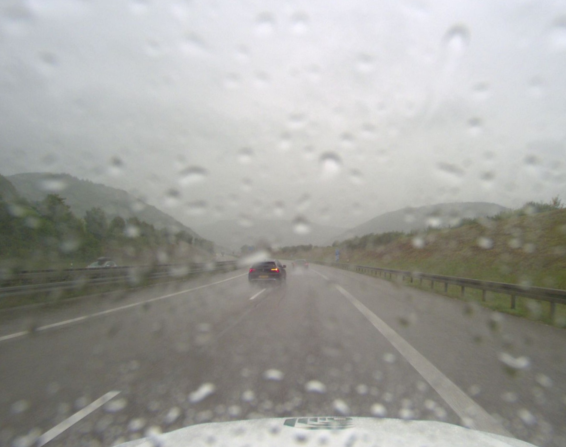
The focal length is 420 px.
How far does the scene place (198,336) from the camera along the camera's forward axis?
825 centimetres

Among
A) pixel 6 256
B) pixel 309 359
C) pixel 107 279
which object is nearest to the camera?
pixel 309 359

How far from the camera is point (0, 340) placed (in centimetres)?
895

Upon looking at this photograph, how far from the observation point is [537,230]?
24.6m

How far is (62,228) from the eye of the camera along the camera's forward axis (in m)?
65.2

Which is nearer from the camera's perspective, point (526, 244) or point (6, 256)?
point (526, 244)

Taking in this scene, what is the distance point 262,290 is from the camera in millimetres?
21760

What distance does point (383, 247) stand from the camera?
70.7 m

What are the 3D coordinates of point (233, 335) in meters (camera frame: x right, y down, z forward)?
(-0.95, 2.22, 8.30)

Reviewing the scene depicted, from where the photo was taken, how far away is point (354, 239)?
75877 millimetres

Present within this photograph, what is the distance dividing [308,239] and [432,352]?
233 feet

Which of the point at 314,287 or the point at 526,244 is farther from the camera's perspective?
the point at 314,287

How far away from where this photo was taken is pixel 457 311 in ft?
35.8

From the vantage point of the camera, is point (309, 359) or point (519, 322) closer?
point (309, 359)

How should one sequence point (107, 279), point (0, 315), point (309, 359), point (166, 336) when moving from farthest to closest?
point (107, 279), point (0, 315), point (166, 336), point (309, 359)

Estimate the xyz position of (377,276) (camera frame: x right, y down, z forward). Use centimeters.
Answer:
(744, 412, 3201)

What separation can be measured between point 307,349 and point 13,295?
12.3 metres

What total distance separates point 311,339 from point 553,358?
3917 millimetres

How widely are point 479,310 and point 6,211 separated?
56.5 metres

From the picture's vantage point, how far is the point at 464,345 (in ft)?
22.3

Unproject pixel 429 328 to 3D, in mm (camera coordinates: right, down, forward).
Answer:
(3050, 2160, 8358)

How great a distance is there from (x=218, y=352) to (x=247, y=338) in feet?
4.09

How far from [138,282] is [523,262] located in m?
21.3
